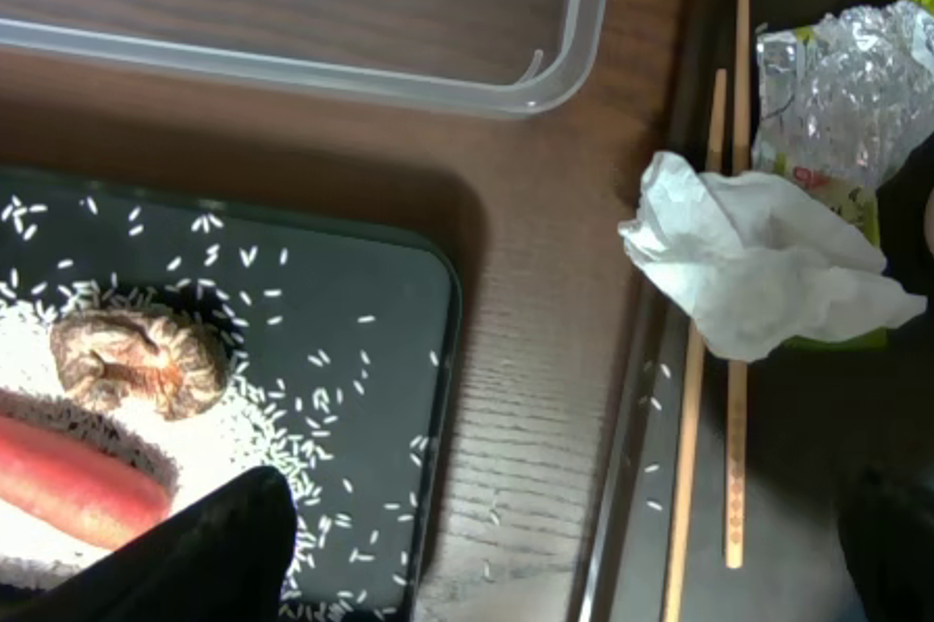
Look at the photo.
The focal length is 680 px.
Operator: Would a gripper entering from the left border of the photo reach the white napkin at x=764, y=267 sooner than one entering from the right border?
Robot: no
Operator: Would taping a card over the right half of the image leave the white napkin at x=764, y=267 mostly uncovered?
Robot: no
